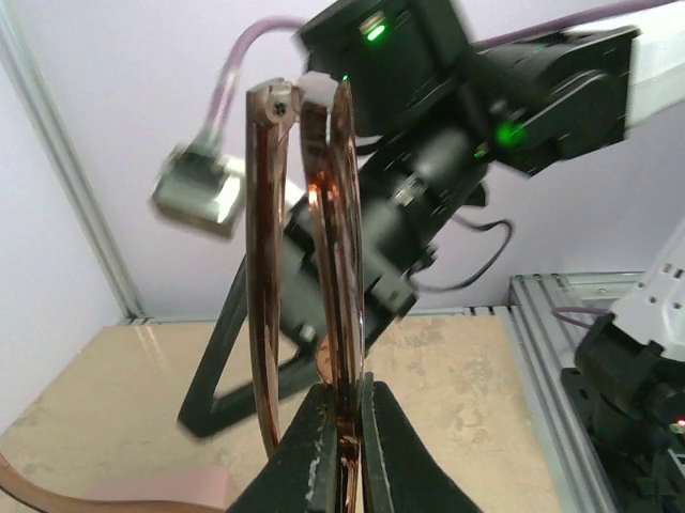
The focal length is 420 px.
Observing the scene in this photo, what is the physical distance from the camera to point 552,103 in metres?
0.194

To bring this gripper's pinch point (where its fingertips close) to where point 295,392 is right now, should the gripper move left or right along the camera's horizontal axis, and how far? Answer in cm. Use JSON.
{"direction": "left", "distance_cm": 2.1}

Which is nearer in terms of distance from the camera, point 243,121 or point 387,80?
point 387,80

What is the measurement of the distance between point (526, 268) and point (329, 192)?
0.715 metres

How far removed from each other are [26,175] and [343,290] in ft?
2.456

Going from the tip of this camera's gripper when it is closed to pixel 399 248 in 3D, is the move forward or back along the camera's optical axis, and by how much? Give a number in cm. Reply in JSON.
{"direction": "forward", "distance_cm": 10.6}

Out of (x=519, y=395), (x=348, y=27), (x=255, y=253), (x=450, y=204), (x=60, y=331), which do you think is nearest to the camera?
(x=255, y=253)

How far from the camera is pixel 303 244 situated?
0.181 meters

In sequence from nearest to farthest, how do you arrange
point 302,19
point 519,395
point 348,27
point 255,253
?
1. point 255,253
2. point 348,27
3. point 519,395
4. point 302,19

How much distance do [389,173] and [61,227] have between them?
690 mm

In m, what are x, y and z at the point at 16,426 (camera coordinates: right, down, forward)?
(-0.461, 0.238, 0.582)

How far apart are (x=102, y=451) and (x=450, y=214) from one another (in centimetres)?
54.4

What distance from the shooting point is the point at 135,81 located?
0.626 meters

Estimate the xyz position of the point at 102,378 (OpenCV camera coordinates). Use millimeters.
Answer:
(-378, 189, 647)

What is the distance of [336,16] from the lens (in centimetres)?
17.9

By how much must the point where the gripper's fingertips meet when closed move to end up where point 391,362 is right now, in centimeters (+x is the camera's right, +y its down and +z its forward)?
(6.6, 11.6, 50.1)

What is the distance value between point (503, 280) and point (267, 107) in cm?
72.0

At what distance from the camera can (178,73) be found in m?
0.614

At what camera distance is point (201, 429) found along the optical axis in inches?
6.63

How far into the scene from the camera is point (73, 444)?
1.780ft

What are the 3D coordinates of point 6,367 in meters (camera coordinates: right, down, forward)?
(-0.482, 0.156, 0.591)

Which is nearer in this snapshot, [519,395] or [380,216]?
[380,216]

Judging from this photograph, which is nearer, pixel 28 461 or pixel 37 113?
pixel 28 461

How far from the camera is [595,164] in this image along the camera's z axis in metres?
0.619

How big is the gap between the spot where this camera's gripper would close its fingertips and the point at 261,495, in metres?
0.045

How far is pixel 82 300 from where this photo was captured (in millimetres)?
732

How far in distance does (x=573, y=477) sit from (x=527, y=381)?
132 mm
